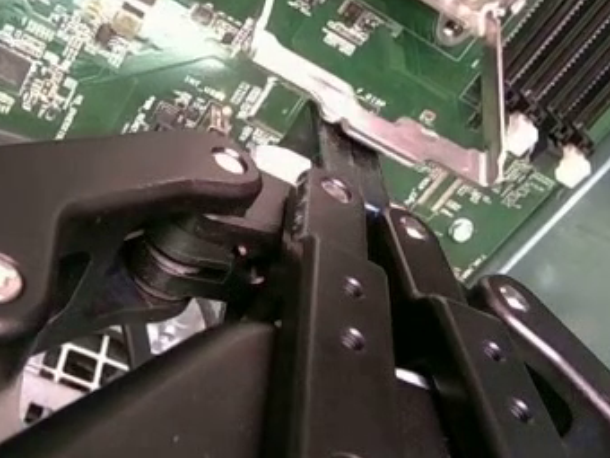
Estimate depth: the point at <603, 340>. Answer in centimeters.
I'd say 19.4 centimeters.
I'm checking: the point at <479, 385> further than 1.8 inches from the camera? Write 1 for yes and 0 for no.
1
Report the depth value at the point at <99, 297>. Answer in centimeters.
That's 10.4 centimeters.
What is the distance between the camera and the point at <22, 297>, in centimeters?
About 6.9 centimeters.
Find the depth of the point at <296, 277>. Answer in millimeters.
Around 95 millimeters.
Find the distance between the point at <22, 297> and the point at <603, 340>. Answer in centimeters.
I'd say 16.6 centimeters.
